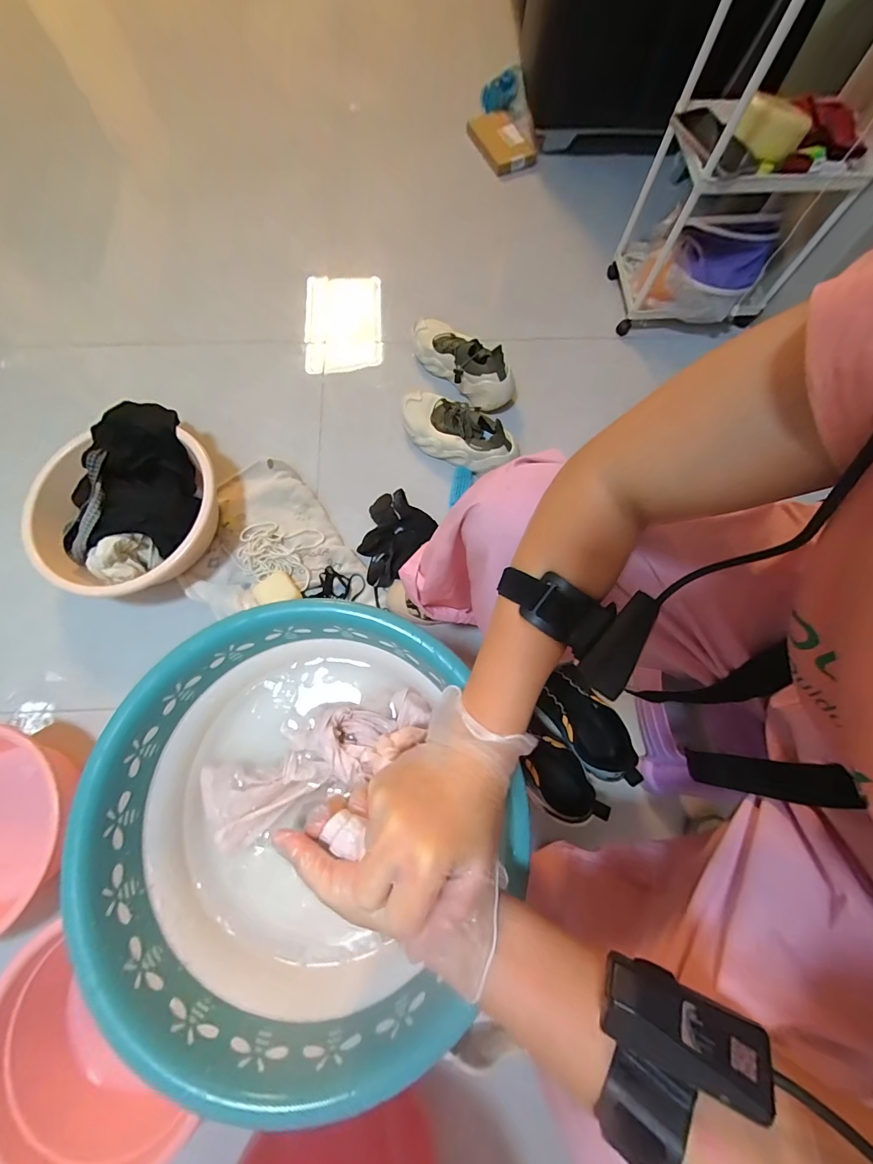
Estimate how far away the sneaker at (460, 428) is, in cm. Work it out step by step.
Edge pixels: (402, 412), (518, 456)
Physical size across the line of sight: about 24.3 cm
Size in the image = sqrt((518 - 402)^2 + (456 - 412)^2) = 124 px
Focal length: about 410 px
Distance = focal length * physical size / size in the image = 410 * 24.3 / 124 = 80.3 cm
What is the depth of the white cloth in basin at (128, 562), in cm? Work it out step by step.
Edge pixels: (84, 561), (163, 561)
Physical size across the line of sight: about 13.3 cm
Size in the image = 163 - 84 = 79 px
Distance = focal length * physical size / size in the image = 410 * 13.3 / 79 = 69.0 cm
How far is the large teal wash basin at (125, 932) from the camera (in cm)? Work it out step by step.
Edge pixels: (271, 606), (271, 1128)
Physical size across the line of sight: about 49.3 cm
Size in the image = 1128 - 606 = 522 px
Distance = focal length * physical size / size in the image = 410 * 49.3 / 522 = 38.7 cm
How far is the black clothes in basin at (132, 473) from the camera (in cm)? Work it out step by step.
Edge pixels: (162, 405), (162, 559)
Physical size across the line of sight: about 27.1 cm
Size in the image = 559 - 405 = 154 px
Distance = focal length * physical size / size in the image = 410 * 27.1 / 154 = 72.1 cm
